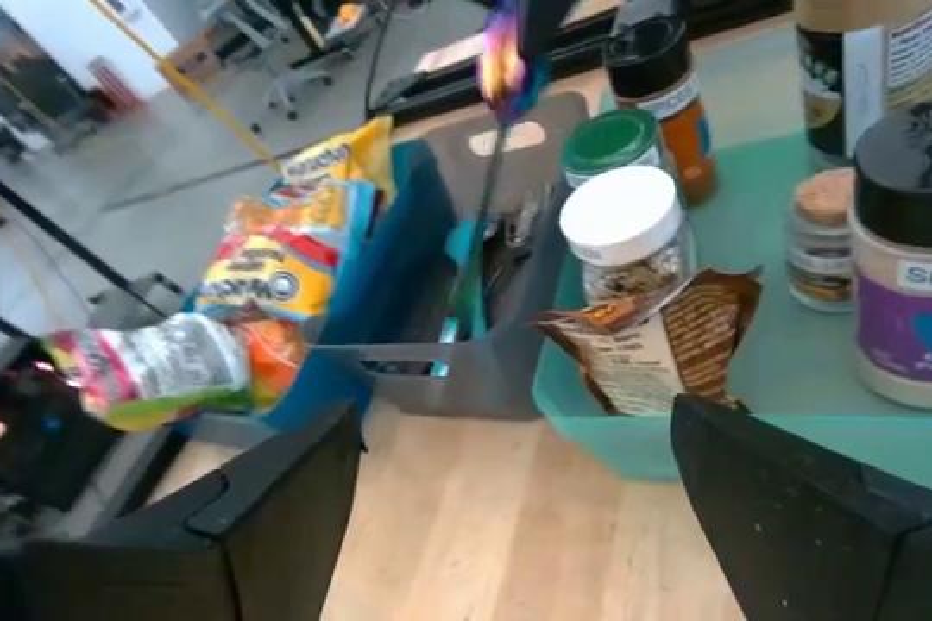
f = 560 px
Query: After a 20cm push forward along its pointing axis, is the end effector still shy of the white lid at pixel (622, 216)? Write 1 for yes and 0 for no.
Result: 0
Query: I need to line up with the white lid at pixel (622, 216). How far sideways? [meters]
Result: Best guess: 0.050m to the right.
